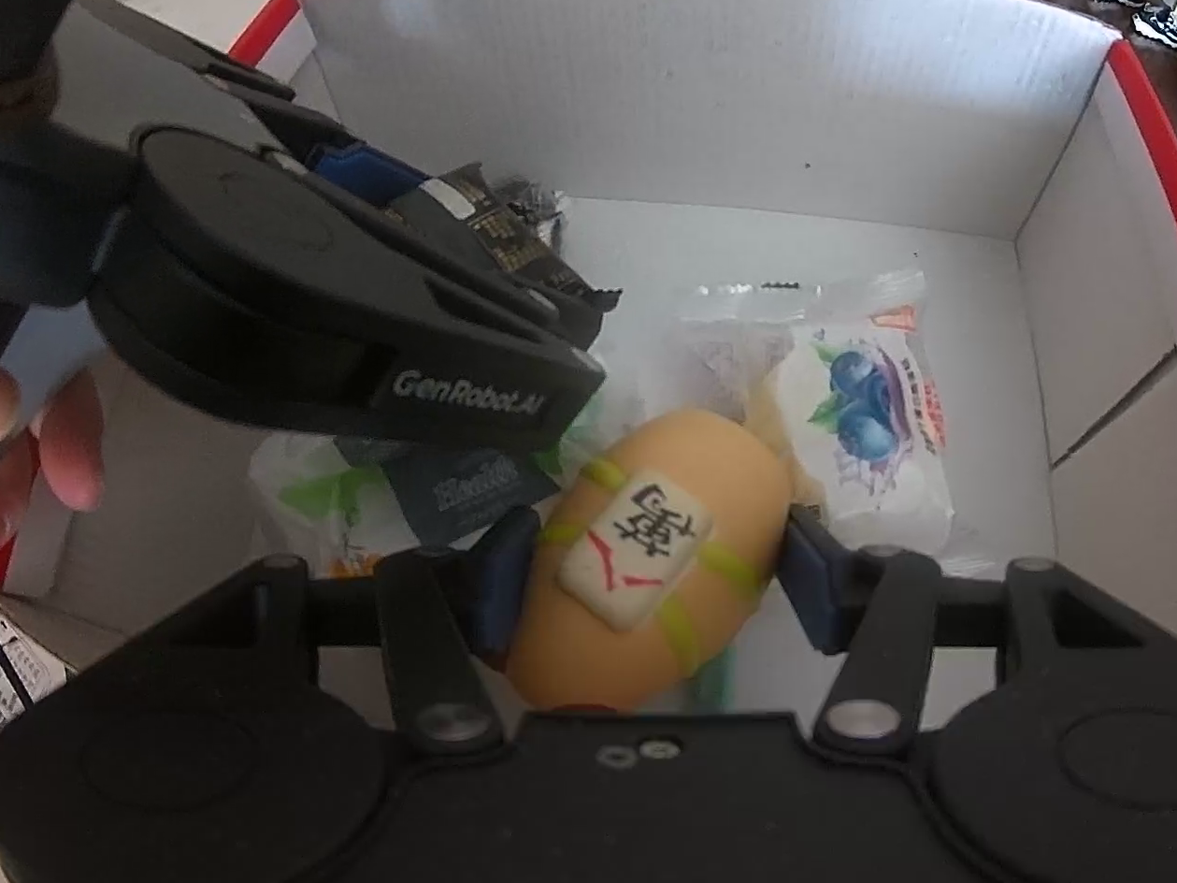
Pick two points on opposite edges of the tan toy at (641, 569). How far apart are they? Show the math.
True span: about 4.0 cm
Edge pixels: (556, 508), (733, 635)
Apparent span = sqrt((733 - 556)^2 + (635 - 508)^2) = 218 px
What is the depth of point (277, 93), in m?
0.150
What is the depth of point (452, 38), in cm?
20.6
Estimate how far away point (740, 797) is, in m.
0.047
